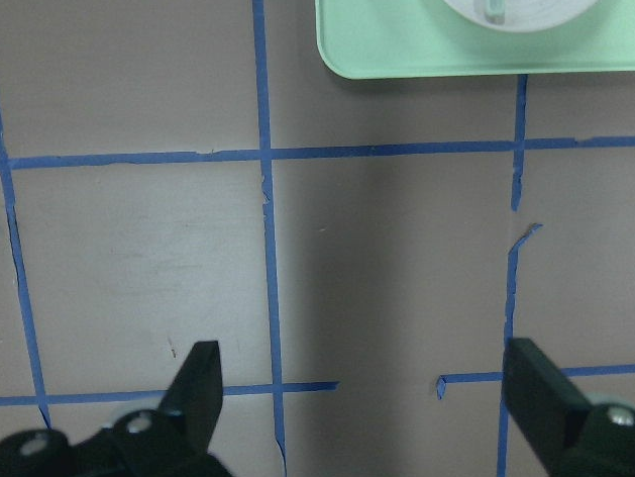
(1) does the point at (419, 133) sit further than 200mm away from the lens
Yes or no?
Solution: yes
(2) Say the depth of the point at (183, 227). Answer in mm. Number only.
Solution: 445
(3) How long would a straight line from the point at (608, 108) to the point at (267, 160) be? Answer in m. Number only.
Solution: 0.320
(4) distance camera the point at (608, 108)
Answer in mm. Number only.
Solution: 431
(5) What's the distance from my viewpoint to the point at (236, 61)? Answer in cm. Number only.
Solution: 41.6
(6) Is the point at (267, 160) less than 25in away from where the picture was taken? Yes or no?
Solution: yes
